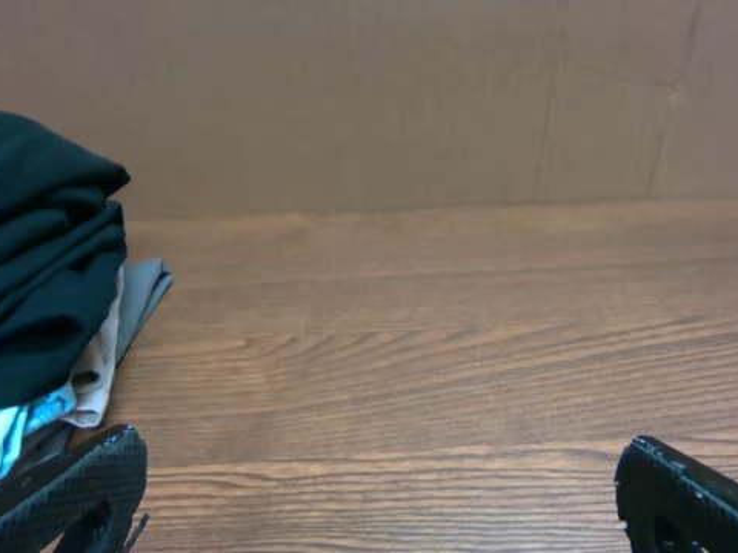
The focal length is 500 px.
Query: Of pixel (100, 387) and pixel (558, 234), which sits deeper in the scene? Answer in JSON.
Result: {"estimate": "pixel (558, 234)"}
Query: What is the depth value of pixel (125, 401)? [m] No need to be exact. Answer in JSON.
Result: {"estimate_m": 0.35}
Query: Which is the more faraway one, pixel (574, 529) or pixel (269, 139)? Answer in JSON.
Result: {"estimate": "pixel (269, 139)"}
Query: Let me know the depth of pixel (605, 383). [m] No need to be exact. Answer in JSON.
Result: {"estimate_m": 0.34}
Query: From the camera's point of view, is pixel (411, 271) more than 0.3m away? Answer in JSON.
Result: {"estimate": true}
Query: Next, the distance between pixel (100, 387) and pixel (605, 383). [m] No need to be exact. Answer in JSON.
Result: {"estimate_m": 0.34}
